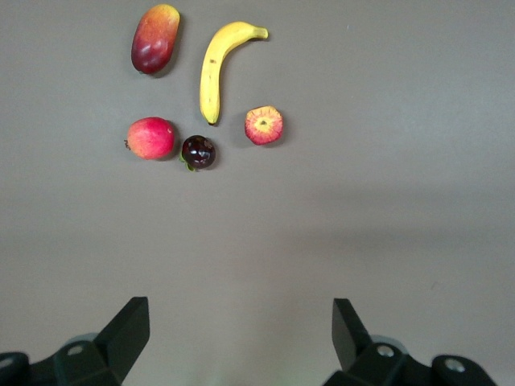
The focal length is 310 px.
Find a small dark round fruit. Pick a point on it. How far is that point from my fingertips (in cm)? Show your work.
Where the fingertips would meet: at (240, 314), depth ≈ 16.4 cm
Small dark round fruit: at (199, 153), depth ≈ 54.4 cm
Ahead = object depth − fingertip depth = 54.4 − 16.4 = 38.0 cm
Right of the fingertips ≈ -9.6 cm
Down from the fingertips ≈ -13.8 cm
Straight-line distance = √(ahead² + right² + down²) = √(38.0² + (-9.6)² + (-13.8)²) = 41.6 cm
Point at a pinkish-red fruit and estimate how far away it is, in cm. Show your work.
Pixel: (150, 138)
Opposite edges: (127, 137), (174, 137)
Span in pixels = 174 − 127 = 47 px
Physical span ≈ 7.8 cm
Distance from the camera = focal length × physical span / span in pixels = 310 × 7.8 / 47 = 51.4 cm
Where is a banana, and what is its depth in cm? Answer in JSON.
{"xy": [236, 32], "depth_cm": 53.4}
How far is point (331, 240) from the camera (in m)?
0.616
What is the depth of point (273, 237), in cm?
61.6
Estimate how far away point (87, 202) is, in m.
0.610
